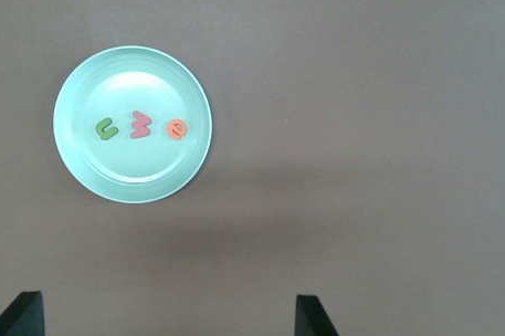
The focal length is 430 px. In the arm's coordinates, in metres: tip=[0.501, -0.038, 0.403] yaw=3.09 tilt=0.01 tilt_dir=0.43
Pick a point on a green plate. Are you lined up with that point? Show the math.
Green plate: at (133, 179)
Where the gripper would land: (192, 158)
Offset right in the picture ≈ -0.080 m
Offset up in the picture ≈ -0.029 m
Picture right, in the arm's axes = (cos(yaw), sin(yaw)) = (cos(3.09), sin(3.09)) = (-0.999, 0.052)
Picture up, in the arm's axes = (-sin(yaw), cos(yaw)) = (-0.052, -0.999)
Move = offset right × picture right + offset up × picture up = -0.080 × (-0.999, 0.052) + (-0.029) × (-0.052, -0.999) = (0.081, 0.025) m
Goal = tip + move = (0.501, -0.038) + (0.081, 0.025) = (0.582, -0.013) m
Length of the move = √(0.081² + 0.025²) = 0.085 m
Lined up (within 0.02 m)? 0.085 ≥ 0.02, so no
